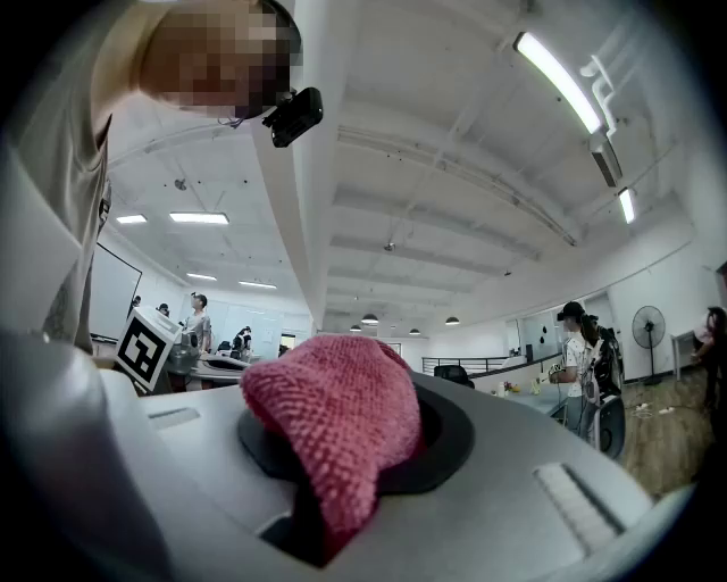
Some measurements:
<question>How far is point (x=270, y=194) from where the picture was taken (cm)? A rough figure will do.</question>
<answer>roughly 100 cm</answer>
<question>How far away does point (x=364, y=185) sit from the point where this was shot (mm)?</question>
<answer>roughly 2466 mm</answer>
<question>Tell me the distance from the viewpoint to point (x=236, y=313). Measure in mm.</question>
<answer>roughly 5003 mm</answer>
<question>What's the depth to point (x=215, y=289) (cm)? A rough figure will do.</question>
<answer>roughly 524 cm</answer>
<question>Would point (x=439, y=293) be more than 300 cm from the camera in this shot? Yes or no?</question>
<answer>yes</answer>
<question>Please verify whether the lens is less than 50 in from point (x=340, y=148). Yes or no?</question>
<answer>no</answer>
